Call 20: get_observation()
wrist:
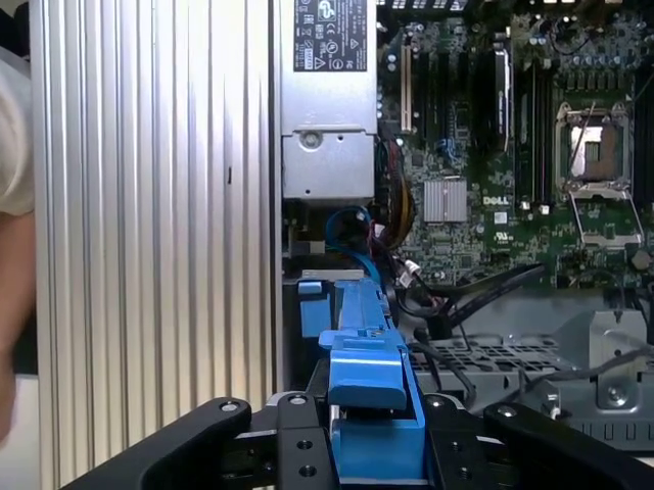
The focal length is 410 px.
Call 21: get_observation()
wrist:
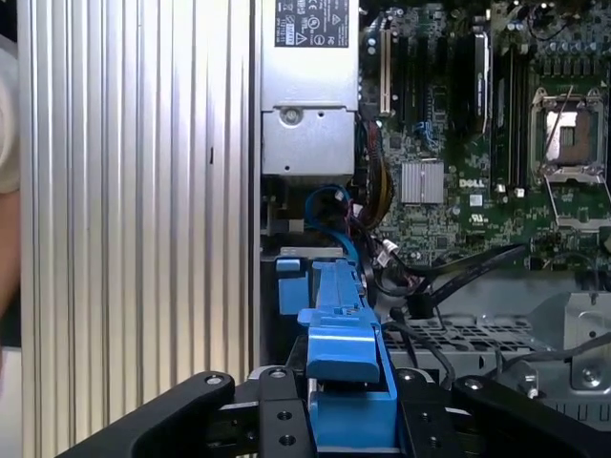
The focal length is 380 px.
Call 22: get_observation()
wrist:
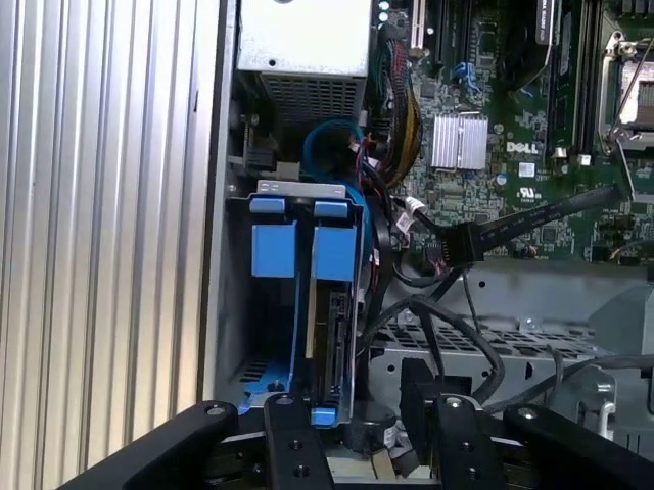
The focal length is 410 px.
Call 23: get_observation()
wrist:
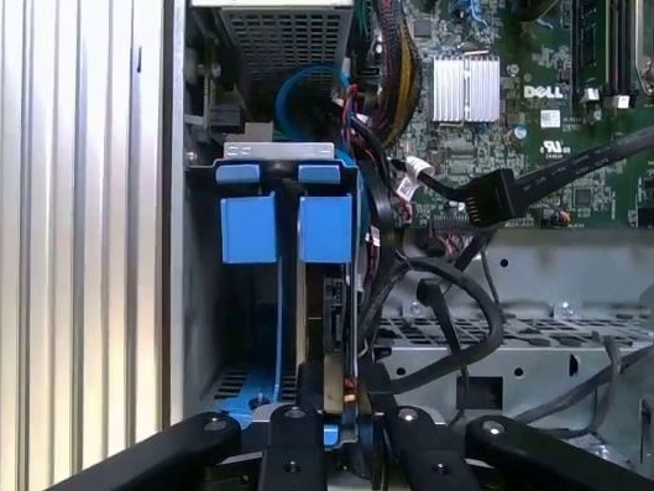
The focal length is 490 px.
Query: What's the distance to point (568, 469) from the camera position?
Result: approx. 9.6 centimeters
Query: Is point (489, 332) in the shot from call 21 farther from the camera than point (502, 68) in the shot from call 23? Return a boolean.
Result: true
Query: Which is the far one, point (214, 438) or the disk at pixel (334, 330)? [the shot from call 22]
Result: the disk at pixel (334, 330)
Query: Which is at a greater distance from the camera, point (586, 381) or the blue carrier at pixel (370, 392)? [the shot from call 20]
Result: point (586, 381)
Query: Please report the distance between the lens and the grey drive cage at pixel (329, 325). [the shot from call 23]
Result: approx. 19.9 centimeters
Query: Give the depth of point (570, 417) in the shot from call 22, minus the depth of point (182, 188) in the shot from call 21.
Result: -19.4 centimeters
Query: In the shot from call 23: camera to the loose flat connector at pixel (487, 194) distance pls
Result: approx. 13.5 centimeters
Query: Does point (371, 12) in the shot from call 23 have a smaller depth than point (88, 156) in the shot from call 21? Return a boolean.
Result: true
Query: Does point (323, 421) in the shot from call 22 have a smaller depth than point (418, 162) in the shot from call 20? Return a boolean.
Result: true
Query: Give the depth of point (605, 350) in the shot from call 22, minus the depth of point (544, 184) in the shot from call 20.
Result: -11.7 centimeters
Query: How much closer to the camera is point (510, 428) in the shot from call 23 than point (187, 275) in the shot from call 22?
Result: 24.5 centimeters
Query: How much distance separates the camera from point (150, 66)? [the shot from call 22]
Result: approx. 35.7 centimeters
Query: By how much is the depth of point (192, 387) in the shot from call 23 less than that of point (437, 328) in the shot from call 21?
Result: 18.7 centimeters
